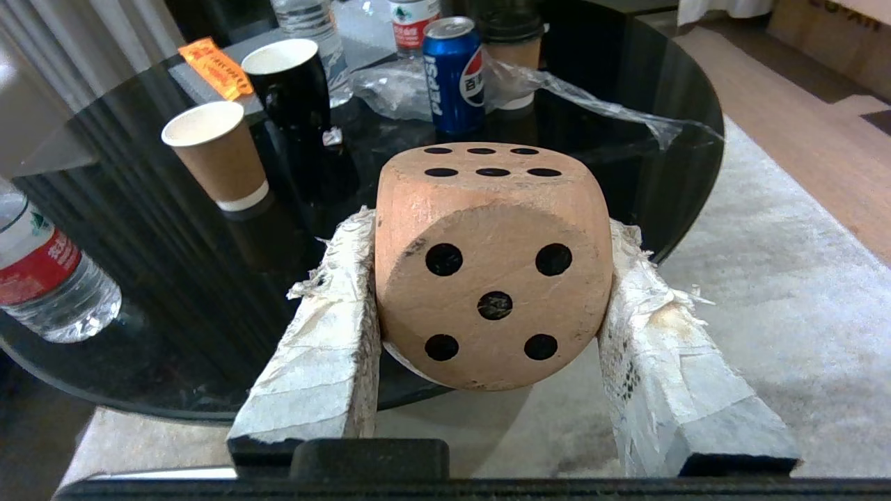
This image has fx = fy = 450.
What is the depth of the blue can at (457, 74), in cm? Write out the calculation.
Actual size ≈ 6.3 cm
Edge pixels: (426, 78), (481, 72)
Apparent size = √((481 − 426)² + (78 − 72)²) = 55 px
Depth = focal length × actual size ÷ apparent size = 450 × 6.3 ÷ 55 = 51.5 cm
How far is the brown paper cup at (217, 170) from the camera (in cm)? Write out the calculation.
Actual size ≈ 11.5 cm
Edge pixels: (197, 106), (231, 211)
Apparent size = √((231 − 197)² + (211 − 106)²) = 110 px
Depth = focal length × actual size ÷ apparent size = 450 × 11.5 ÷ 110 = 47.0 cm
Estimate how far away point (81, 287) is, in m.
0.38
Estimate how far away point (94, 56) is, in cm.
138.6
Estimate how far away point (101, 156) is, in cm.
63.2
